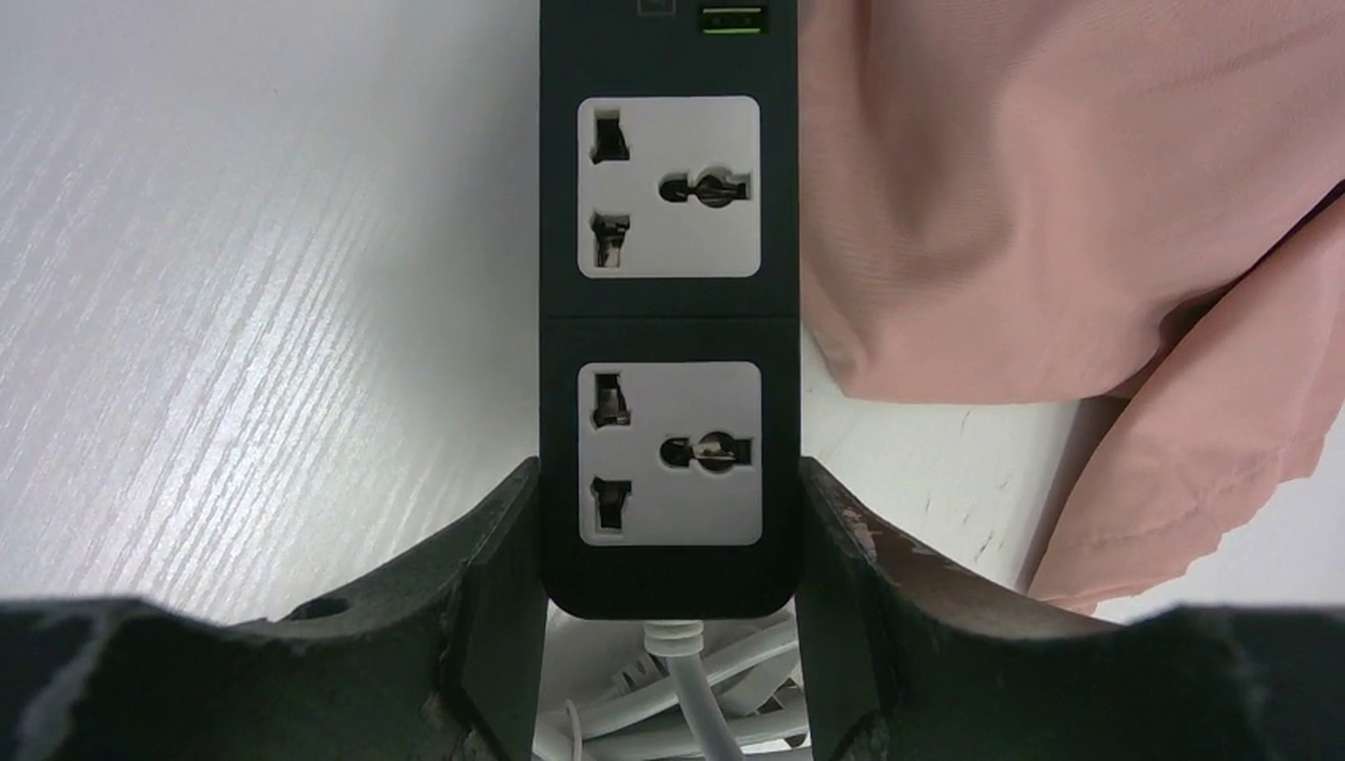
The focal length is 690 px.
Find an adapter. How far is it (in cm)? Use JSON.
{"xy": [670, 80], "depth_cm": 12.0}
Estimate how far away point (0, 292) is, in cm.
13.1
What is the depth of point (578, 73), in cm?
12.0
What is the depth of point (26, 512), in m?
0.141
